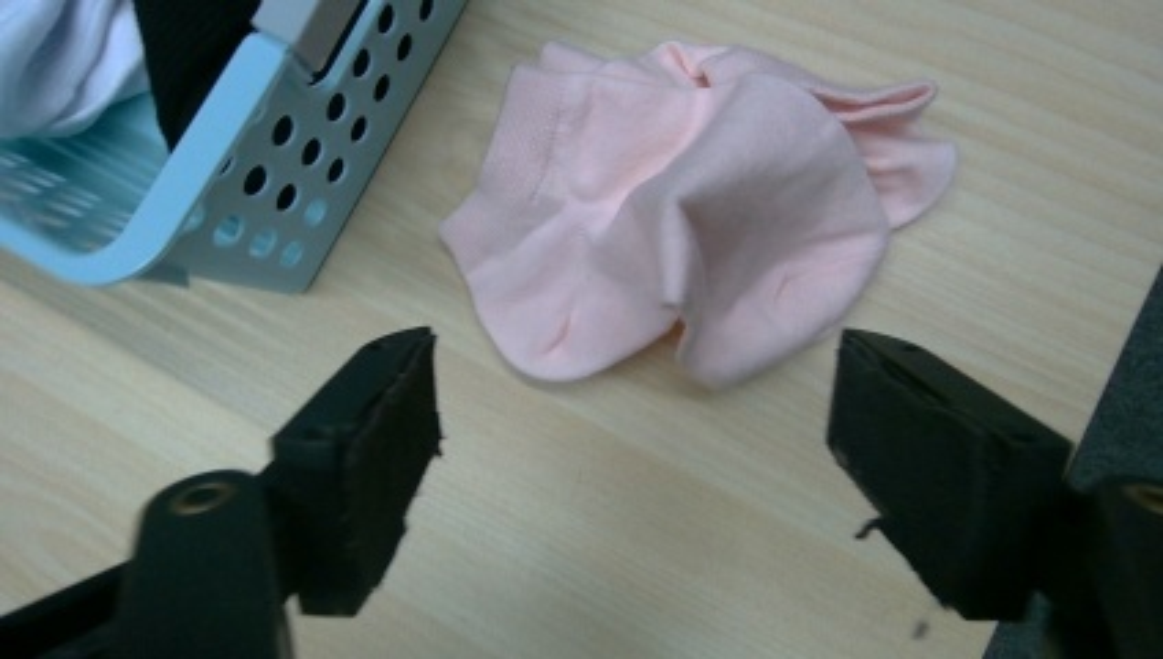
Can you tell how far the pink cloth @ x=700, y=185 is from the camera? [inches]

approximately 6.5 in

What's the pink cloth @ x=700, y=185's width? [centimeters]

approximately 14.5 cm

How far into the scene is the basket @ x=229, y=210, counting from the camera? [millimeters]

approximately 151 mm

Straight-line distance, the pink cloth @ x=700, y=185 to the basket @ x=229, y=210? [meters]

approximately 0.124 m

